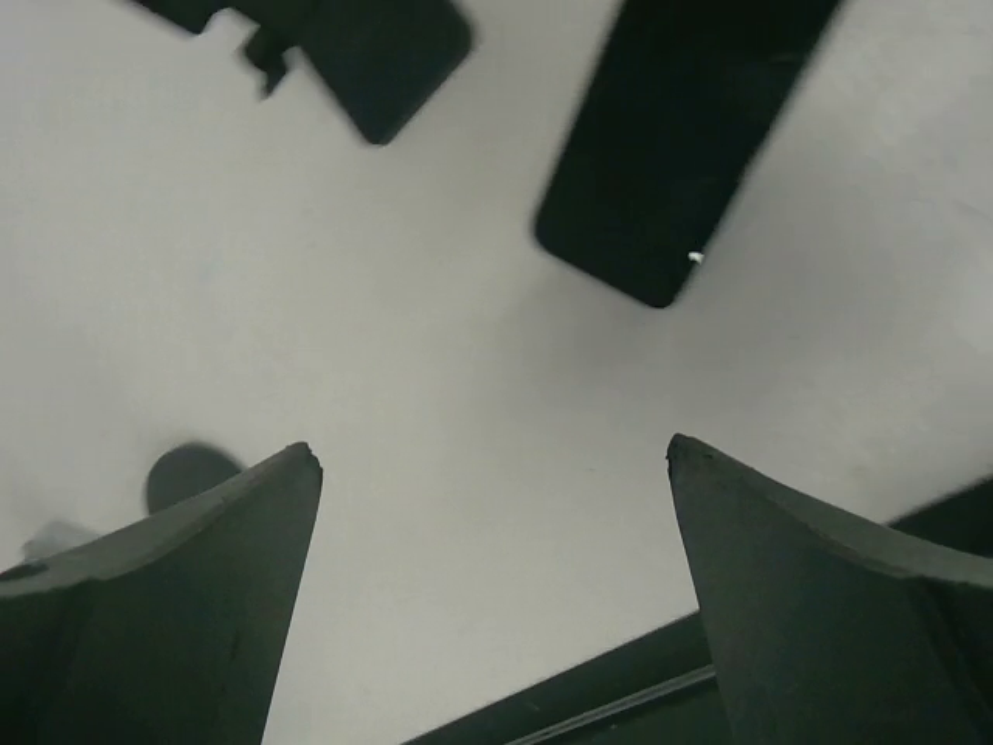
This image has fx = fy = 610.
Before grasping the phone seen at column 675, row 140, should you move the gripper right? Return JSON.
=> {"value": true}
If we only count the gripper's forward direction, how far is the phone seen at column 675, row 140 from the fingertips? (Unit: centimeters) Return JSON.
=> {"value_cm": 12.6}
